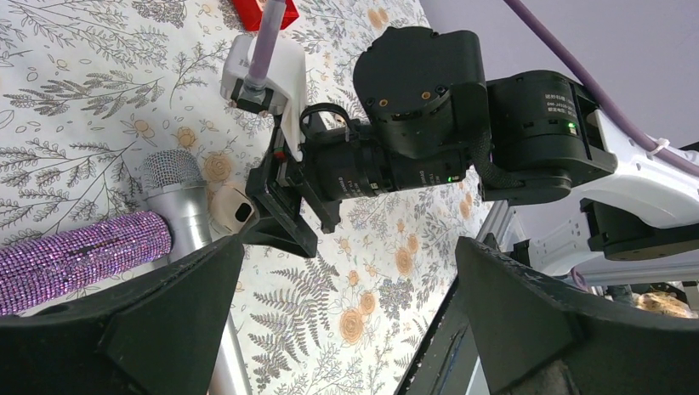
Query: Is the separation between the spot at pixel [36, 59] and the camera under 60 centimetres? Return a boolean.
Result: True
